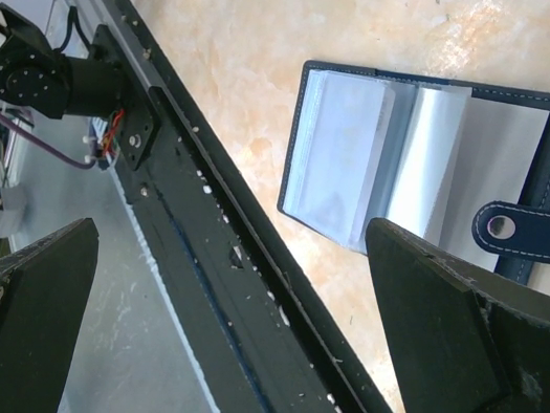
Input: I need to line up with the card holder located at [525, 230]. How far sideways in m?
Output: right by 0.114 m
